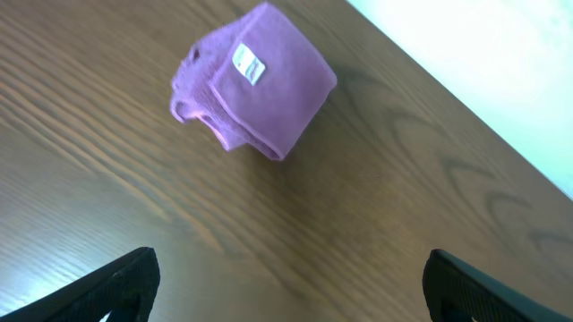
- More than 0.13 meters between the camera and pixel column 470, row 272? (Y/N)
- N
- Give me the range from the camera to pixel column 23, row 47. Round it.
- 0.25 meters
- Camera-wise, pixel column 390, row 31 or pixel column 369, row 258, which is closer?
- Pixel column 369, row 258
